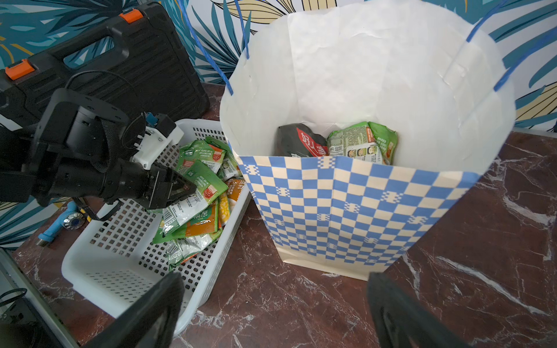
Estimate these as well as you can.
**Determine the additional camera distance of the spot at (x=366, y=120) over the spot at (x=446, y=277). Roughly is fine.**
10 cm

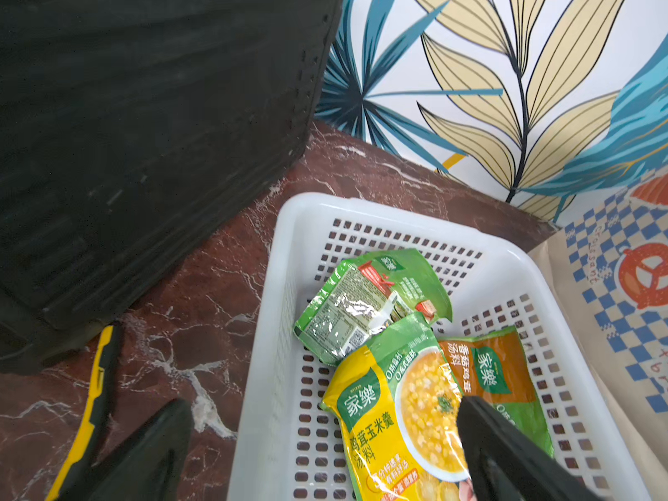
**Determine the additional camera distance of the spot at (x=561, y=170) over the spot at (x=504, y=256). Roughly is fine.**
23 cm

